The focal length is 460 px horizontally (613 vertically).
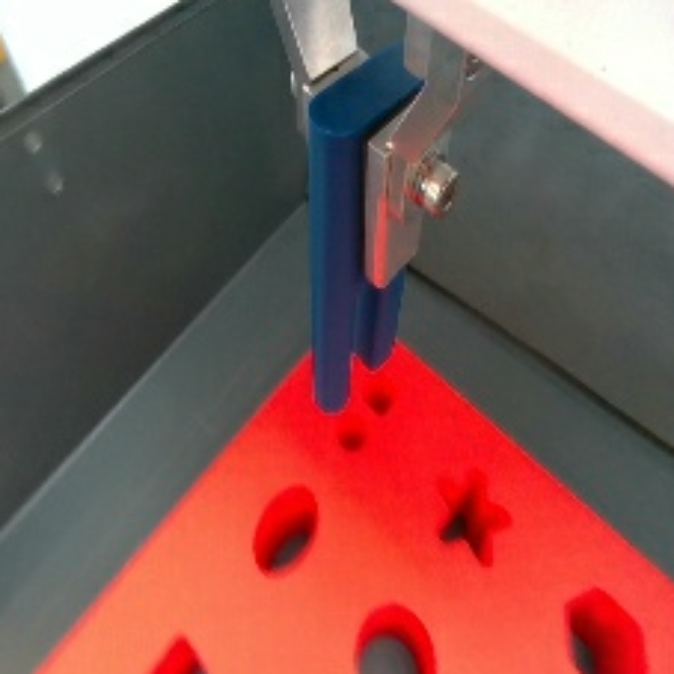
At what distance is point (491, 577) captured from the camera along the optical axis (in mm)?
223

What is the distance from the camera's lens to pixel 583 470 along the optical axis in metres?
0.301

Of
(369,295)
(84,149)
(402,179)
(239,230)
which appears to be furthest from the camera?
(239,230)

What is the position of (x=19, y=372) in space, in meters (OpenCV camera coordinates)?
(-0.187, 0.016, 0.272)

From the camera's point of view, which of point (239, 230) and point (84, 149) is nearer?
point (84, 149)

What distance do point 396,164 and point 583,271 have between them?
0.849ft

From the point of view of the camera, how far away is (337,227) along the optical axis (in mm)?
128

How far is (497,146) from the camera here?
0.339m

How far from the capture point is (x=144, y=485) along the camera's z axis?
299 millimetres

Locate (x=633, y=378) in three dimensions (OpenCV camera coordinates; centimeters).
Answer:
(20.0, 2.1, 30.8)

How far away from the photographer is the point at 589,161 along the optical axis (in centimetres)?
31.1

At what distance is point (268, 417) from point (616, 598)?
0.613ft

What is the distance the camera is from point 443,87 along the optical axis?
0.103m

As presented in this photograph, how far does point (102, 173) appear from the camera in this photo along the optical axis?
0.282 m

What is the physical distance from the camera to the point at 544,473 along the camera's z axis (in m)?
0.248

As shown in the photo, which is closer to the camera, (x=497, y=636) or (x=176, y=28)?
(x=497, y=636)

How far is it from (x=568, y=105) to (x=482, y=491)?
20.4cm

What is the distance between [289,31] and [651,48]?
8.7cm

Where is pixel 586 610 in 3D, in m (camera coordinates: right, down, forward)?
(0.124, 0.102, 0.230)

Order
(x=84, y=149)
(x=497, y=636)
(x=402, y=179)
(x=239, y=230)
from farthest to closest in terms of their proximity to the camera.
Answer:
(x=239, y=230) > (x=84, y=149) > (x=497, y=636) > (x=402, y=179)

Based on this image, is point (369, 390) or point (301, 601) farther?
point (369, 390)

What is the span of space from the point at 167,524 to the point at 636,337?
0.303 meters

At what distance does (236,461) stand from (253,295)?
0.464 feet
